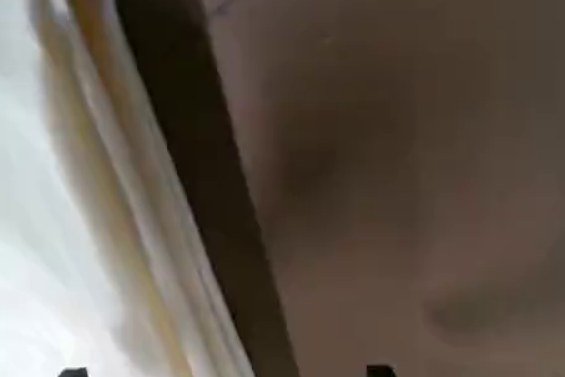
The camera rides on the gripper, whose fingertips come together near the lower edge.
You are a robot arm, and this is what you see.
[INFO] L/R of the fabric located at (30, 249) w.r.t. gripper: left
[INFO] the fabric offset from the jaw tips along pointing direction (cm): 1.3
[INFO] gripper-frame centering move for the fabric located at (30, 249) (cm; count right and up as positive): -7.0, 3.7
